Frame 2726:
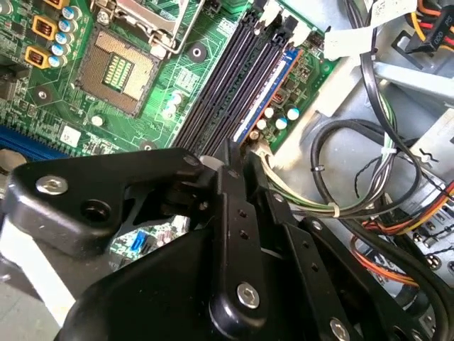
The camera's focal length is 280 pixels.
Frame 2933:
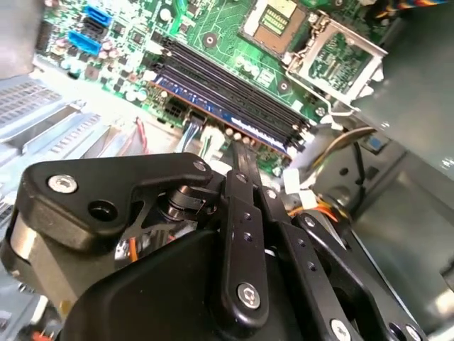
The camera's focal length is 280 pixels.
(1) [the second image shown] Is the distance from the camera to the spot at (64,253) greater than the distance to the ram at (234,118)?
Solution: No
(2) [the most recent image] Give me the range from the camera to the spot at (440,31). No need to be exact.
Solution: 19 cm
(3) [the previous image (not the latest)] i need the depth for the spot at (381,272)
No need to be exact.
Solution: 21 cm
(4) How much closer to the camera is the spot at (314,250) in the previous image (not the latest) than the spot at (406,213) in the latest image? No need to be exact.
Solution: 18 cm
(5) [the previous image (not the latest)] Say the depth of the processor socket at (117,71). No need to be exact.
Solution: 18 cm
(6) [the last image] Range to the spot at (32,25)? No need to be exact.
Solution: 21 cm
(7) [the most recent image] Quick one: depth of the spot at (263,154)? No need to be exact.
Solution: 28 cm
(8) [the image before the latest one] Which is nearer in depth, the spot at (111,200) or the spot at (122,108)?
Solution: The spot at (111,200)
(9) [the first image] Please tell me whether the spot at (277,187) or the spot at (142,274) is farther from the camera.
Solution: The spot at (277,187)
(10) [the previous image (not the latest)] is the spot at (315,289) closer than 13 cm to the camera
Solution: Yes
